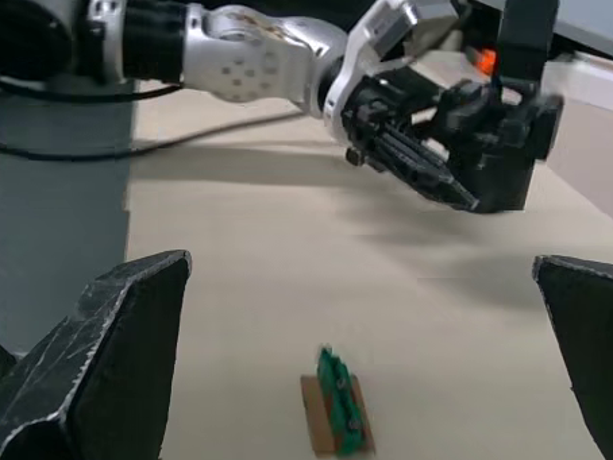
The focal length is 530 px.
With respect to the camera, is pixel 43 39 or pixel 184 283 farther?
pixel 43 39

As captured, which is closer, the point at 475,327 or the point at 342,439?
the point at 342,439

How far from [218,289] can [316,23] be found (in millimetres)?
198

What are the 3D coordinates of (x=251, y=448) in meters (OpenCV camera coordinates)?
(-0.021, 0.086, 0.211)

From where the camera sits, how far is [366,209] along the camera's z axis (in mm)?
376

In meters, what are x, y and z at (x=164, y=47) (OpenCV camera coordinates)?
(-0.090, -0.116, 0.340)

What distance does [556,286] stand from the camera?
0.10m

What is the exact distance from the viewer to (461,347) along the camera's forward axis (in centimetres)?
27.1

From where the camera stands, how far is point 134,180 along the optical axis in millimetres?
369

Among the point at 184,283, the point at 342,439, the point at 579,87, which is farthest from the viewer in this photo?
the point at 579,87

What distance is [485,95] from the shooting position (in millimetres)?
278

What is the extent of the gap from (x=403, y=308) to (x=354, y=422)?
9.4 cm

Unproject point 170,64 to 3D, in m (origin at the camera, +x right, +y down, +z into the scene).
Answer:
(-0.088, -0.108, 0.346)

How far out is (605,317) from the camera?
0.08 metres

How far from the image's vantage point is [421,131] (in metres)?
0.31

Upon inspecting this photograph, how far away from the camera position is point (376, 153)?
1.042 ft

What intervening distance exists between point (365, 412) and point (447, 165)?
0.14 meters

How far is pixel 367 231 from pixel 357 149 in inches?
2.23

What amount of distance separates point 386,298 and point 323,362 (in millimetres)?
76

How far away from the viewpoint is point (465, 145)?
0.917 feet

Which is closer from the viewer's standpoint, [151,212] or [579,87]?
[151,212]

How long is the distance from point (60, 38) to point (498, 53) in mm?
253

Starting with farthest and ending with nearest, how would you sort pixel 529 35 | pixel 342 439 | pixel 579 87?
pixel 579 87 → pixel 529 35 → pixel 342 439
